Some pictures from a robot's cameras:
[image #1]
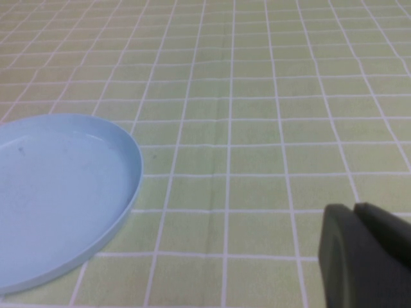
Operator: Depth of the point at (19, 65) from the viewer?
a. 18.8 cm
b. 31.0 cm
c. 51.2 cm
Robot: c
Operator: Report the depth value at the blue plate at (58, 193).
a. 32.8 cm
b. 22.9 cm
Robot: a
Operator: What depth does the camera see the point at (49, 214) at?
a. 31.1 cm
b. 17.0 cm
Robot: a
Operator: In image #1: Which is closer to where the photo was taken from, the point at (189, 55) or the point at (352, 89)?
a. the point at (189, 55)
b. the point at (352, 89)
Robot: b
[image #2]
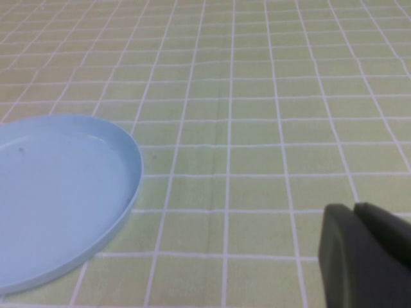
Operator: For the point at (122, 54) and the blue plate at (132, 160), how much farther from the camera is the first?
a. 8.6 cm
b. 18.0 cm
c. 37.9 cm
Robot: b
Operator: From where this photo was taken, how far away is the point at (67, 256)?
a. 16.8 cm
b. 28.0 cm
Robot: b
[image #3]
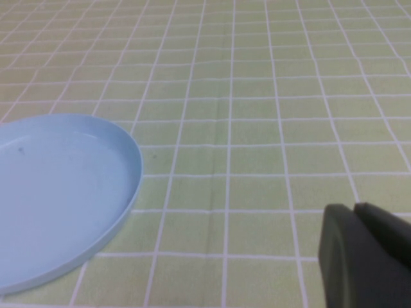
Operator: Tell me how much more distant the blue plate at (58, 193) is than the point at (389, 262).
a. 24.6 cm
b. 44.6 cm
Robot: a
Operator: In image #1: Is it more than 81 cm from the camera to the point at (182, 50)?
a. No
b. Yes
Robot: a
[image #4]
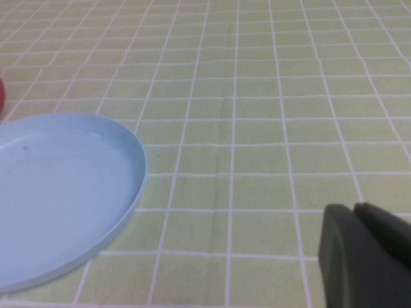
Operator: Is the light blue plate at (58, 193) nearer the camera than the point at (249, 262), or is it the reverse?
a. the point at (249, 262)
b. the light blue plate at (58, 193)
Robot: a
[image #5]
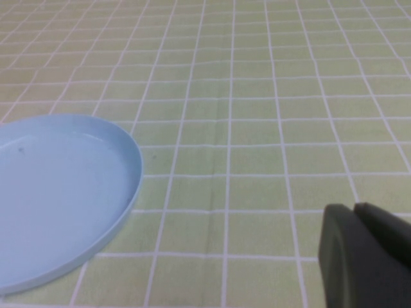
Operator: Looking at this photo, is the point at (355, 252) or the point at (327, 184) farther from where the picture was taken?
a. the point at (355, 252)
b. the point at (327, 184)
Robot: b
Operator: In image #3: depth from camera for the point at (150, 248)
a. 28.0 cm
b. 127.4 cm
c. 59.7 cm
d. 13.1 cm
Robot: a
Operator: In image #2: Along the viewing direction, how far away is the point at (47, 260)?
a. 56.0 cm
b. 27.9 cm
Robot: b
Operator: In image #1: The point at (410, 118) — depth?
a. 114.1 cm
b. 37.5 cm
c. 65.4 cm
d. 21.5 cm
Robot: b
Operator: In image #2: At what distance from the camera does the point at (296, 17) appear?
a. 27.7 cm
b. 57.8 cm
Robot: b
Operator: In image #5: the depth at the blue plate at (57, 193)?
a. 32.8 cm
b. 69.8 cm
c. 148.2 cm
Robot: a
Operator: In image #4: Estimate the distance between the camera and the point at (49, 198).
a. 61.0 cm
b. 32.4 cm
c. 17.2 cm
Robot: b
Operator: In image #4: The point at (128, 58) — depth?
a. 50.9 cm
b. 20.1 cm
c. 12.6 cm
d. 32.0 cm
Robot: a
